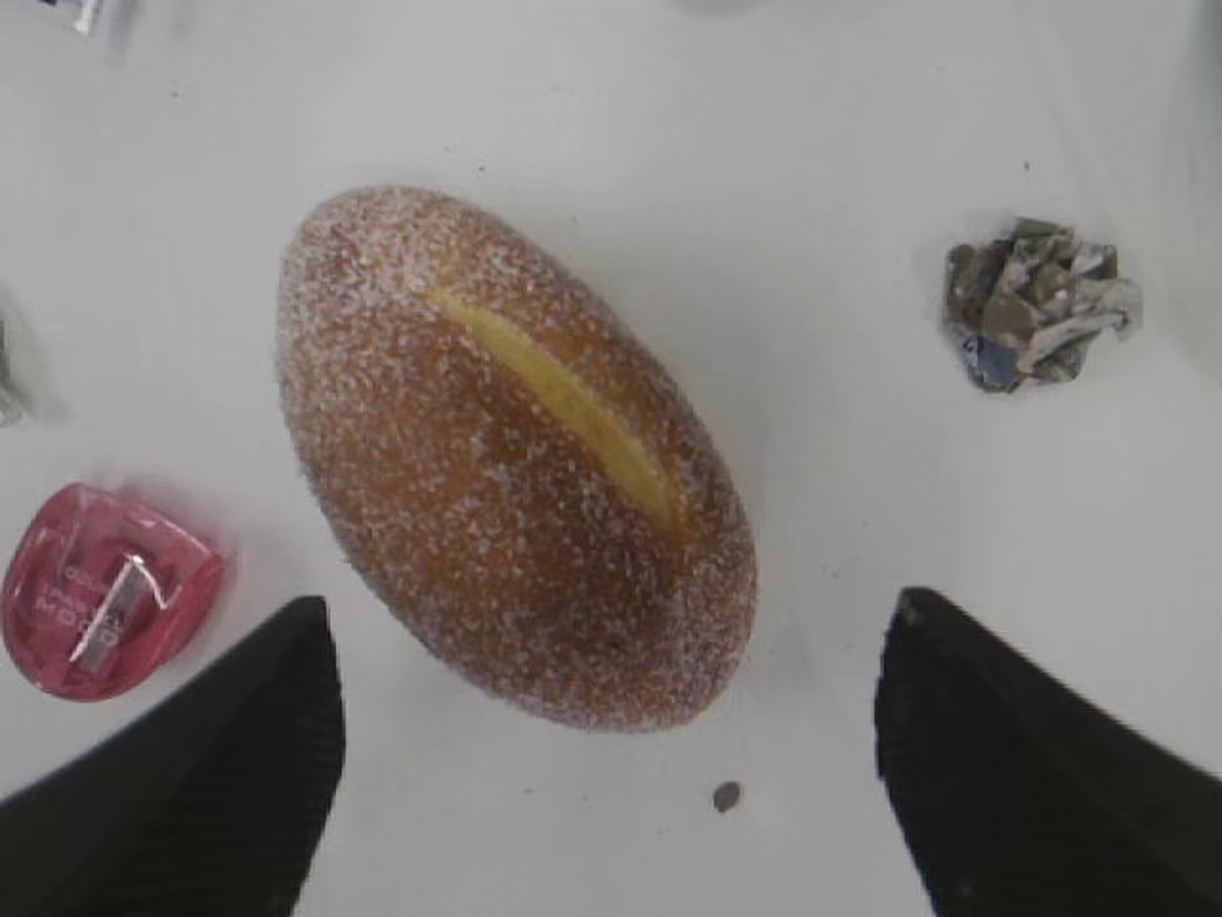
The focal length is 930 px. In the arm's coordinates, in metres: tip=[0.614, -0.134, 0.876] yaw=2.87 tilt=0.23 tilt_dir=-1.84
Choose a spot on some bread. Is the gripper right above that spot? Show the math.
Bread: pixel (512, 455)
Where the gripper would land: (603, 556)
Gap right in the picture ≈ -0.014 m
Gap up in the picture ≈ 0.016 m
Picture right, in the arm's axes = (cos(yaw), sin(yaw)) = (cos(2.87), sin(2.87)) = (-0.963, 0.268)
Picture up, in the arm's axes = (-sin(yaw), cos(yaw)) = (-0.268, -0.963)
Move = gap right × picture right + gap up × picture up = -0.014 × (-0.963, 0.268) + 0.016 × (-0.268, -0.963) = (0.009, -0.019) m
Goal = tip + move = (0.614, -0.134) + (0.009, -0.019) = (0.623, -0.153) m
Distance to move = √(0.009² + (-0.019)²) = 0.021 m
Lined up (within 0.02 m)? 0.021 ≥ 0.02, so no
